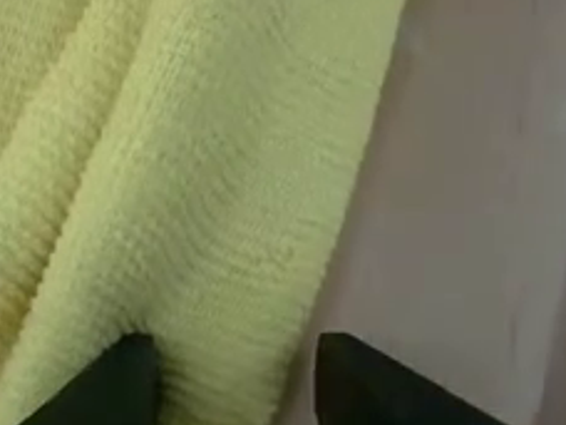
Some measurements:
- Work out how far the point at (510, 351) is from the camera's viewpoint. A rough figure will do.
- 11 centimetres
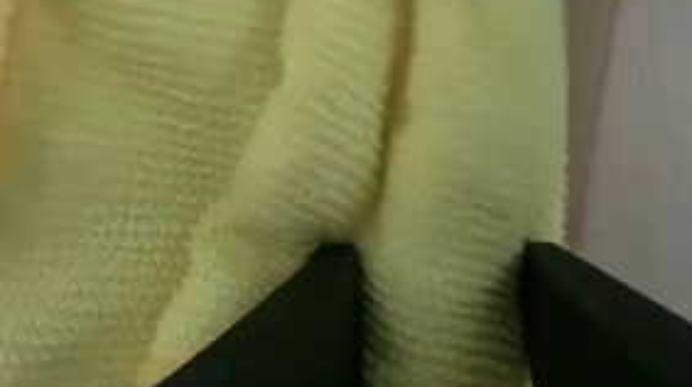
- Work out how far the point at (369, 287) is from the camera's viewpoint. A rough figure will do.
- 10 centimetres
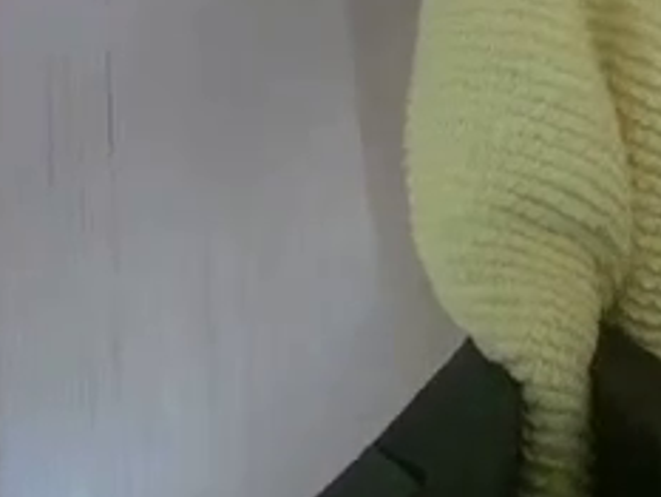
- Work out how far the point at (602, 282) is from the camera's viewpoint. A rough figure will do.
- 10 centimetres
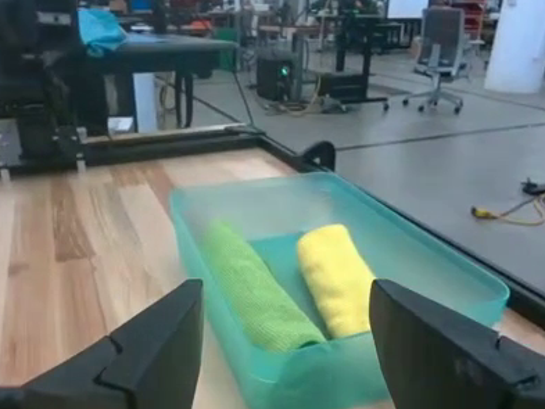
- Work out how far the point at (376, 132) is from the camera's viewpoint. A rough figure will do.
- 438 centimetres
